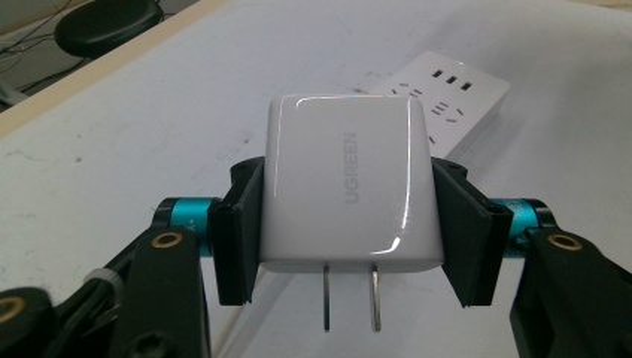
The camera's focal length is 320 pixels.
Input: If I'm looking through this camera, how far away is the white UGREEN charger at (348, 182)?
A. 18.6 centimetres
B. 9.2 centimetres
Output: B. 9.2 centimetres
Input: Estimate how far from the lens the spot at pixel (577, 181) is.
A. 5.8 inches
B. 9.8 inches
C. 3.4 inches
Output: B. 9.8 inches
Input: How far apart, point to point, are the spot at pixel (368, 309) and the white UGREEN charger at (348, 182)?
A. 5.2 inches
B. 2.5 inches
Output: A. 5.2 inches
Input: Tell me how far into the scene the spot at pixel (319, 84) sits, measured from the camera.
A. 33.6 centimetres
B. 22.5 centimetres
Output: A. 33.6 centimetres
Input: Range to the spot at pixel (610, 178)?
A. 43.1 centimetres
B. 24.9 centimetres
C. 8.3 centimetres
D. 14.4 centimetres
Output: B. 24.9 centimetres
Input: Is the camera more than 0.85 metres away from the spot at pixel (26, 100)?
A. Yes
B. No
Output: B. No
